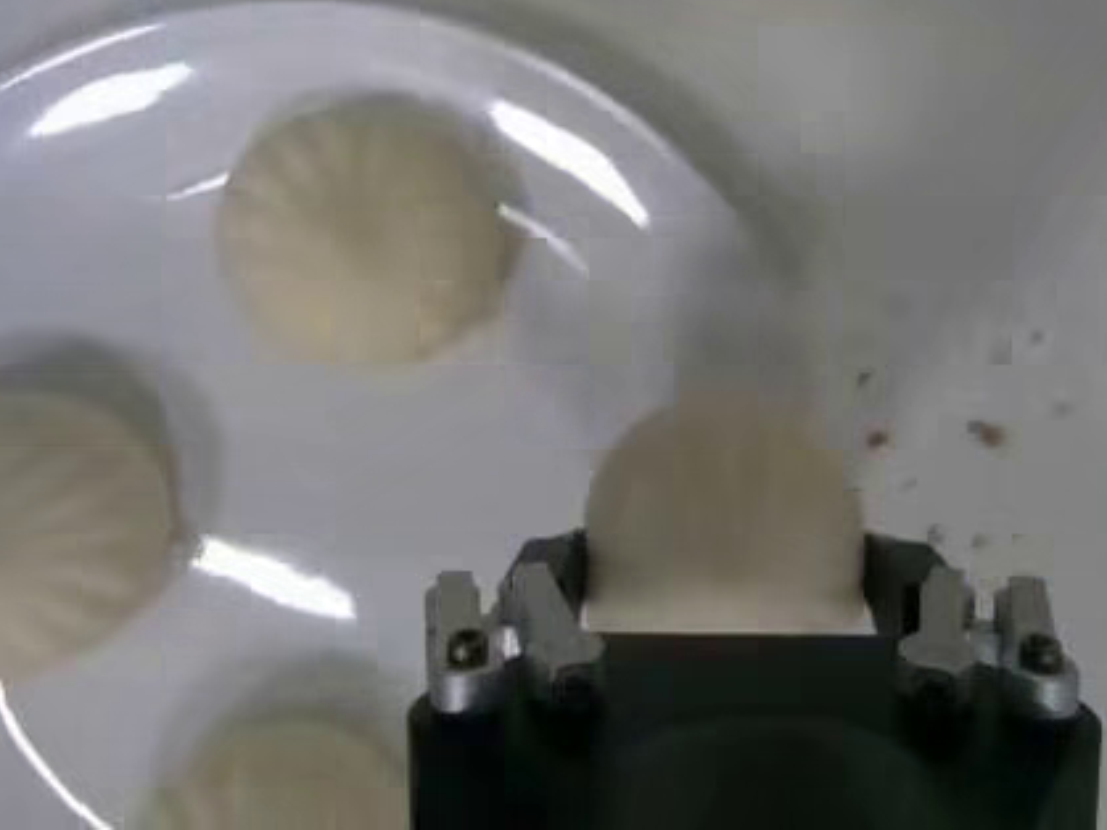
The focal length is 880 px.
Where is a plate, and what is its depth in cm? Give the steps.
Pixel: (19, 244)
Opposite edges: (156, 20), (370, 717)
Size in the image = sqrt((370 - 156)**2 + (717 - 20)**2) = 729 px
Physical size ~ 22.0 cm
Depth = focal length * physical size / size in the image = 880 * 22.0 / 729 = 26.6 cm
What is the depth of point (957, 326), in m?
0.32
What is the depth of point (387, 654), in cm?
27.8
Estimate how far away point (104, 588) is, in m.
0.24
